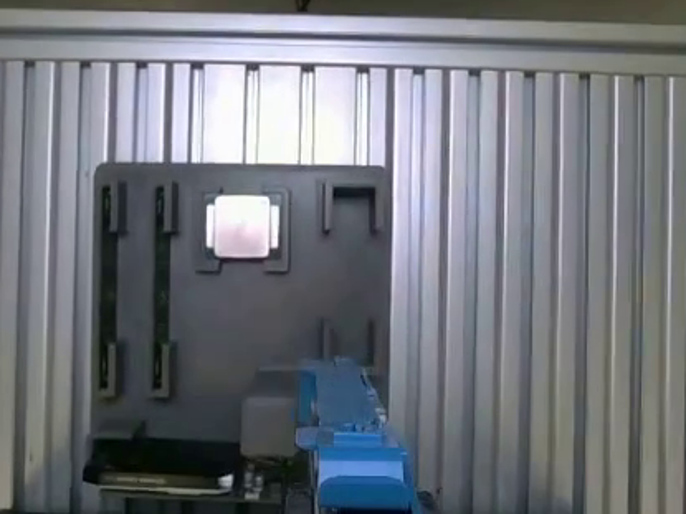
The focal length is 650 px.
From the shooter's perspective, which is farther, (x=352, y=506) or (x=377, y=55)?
(x=377, y=55)

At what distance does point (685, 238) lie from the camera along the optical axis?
477 millimetres

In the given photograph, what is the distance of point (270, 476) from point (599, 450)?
23.8 cm

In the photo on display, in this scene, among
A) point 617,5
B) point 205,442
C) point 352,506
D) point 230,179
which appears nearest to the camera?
point 352,506

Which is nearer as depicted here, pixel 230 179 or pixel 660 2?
pixel 230 179

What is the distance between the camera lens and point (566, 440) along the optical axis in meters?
0.466

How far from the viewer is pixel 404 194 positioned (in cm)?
46.2

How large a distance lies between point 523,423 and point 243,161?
0.891 ft

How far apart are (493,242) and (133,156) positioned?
261 millimetres

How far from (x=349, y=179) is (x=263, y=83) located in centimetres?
9.2

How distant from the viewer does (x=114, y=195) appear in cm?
42.1

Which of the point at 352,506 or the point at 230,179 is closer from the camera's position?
the point at 352,506

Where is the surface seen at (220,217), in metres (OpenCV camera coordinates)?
(-0.083, -0.027, 0.435)

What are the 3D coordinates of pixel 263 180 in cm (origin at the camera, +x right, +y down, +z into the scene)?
(-5.5, -5.3, 45.0)

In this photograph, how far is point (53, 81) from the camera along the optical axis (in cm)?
44.9

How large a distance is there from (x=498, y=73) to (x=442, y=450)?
10.66 inches

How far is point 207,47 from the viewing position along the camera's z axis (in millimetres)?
456

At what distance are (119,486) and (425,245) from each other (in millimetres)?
253

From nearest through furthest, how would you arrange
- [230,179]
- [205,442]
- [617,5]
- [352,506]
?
[352,506]
[205,442]
[230,179]
[617,5]

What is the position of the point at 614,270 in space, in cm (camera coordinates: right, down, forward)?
(19.3, 0.9, 47.4)

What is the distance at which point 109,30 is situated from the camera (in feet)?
1.487

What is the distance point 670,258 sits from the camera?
18.74 inches

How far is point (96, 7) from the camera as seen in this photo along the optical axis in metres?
1.289
